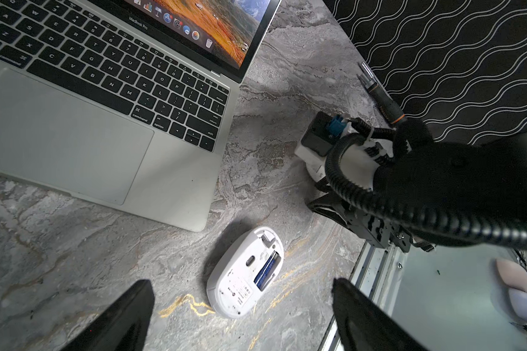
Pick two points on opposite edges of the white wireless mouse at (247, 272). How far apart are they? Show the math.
Physical size ≈ 6.0 cm
Opposite edges: (224, 254), (267, 288)
Size in pixels = √((267 - 224)² + (288 - 254)²) = 55 px
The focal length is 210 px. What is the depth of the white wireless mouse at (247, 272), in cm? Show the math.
Depth = focal length · physical size / size in pixels = 210 · 6.0 / 55 = 22.9 cm
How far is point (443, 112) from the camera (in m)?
0.544
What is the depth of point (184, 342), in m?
0.198
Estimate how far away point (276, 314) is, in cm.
24.6
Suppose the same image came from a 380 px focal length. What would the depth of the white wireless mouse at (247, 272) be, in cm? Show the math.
Depth = focal length · physical size / size in pixels = 380 · 6.0 / 55 = 41.5 cm
